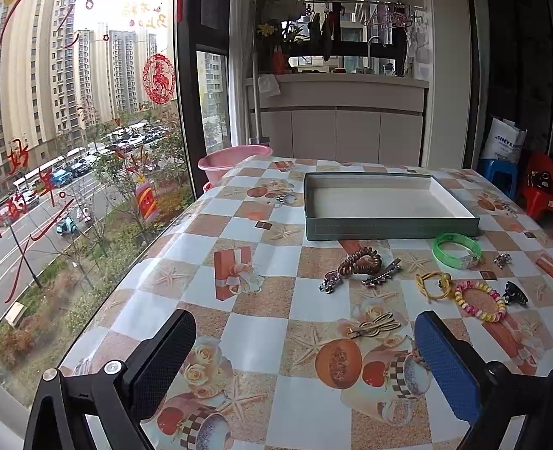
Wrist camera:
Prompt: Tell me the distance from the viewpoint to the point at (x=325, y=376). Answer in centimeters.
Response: That's 19.2 centimeters.

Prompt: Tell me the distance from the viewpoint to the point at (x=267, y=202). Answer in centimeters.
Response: That's 49.1 centimeters.

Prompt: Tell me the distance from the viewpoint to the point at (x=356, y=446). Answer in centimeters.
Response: That's 13.1 centimeters.

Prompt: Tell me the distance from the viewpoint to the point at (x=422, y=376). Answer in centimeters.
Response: That's 17.2 centimeters.

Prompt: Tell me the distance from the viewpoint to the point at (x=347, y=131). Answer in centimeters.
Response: That's 157.3 centimeters.

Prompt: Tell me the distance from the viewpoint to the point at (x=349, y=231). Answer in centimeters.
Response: That's 36.4 centimeters.

